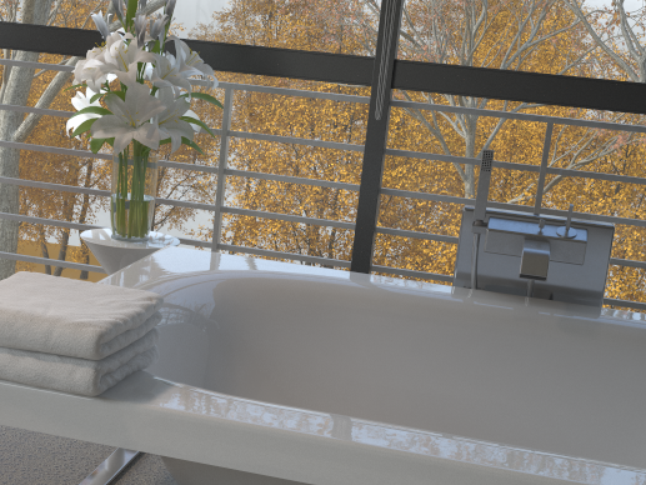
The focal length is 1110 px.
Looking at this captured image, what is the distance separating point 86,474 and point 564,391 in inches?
48.0

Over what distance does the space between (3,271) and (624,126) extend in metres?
11.5

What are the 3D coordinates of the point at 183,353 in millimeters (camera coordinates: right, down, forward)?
(-343, 271, 2694)

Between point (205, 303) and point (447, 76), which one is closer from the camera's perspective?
point (205, 303)

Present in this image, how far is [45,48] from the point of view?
379 centimetres

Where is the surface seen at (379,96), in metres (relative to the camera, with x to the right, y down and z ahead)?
(0.18, -0.46, 3.59)

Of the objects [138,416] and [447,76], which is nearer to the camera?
[138,416]

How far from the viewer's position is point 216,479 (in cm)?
215

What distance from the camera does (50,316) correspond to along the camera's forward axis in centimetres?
185

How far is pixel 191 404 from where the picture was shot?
74.1 inches

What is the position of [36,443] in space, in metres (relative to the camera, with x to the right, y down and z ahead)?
(-0.77, 0.54, 2.92)

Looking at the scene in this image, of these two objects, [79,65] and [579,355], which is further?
[79,65]

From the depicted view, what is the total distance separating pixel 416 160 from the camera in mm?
53210

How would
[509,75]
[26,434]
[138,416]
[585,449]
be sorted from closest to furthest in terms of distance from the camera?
[138,416]
[585,449]
[26,434]
[509,75]

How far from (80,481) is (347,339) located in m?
0.78

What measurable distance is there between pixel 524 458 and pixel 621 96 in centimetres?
193

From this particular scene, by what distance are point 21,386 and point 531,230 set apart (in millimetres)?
1577

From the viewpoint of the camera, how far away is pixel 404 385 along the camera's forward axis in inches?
113

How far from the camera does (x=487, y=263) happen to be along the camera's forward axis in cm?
308

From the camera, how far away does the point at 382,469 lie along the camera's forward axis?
1787mm

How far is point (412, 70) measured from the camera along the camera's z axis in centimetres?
357

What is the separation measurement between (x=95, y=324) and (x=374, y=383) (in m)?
1.18

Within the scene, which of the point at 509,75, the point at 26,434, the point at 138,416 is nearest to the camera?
the point at 138,416
